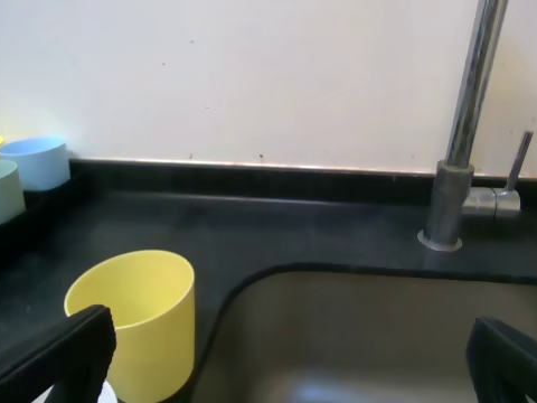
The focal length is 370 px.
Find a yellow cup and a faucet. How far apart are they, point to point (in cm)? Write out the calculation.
Yellow cup: at (141, 283), depth ≈ 26.4 cm
Faucet: at (457, 200), depth ≈ 38.7 cm
Difference in the image plane ≈ 28.9 cm
Depth difference = 38.7 - 26.4 = 12.3 cm
Distance = √(difference in the image plane² + depth difference²) = √(28.9² + 12.3²) = 31.4 cm
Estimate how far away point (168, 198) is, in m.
0.517
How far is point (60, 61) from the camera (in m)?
0.468
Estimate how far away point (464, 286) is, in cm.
37.4
